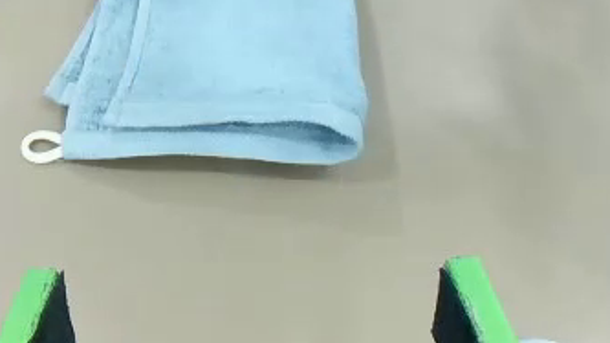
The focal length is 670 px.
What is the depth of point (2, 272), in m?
0.354
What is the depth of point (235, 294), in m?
0.354
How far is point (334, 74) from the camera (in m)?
0.424
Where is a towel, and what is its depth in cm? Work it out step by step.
Pixel: (215, 48)
Endpoints: (73, 46), (357, 53)
Size in the image = √((357 - 73)² + (53 - 46)²) = 284 px
Real size ≈ 19.5 cm
Depth = focal length · real size / size in the image = 670 · 19.5 / 284 = 46.0 cm
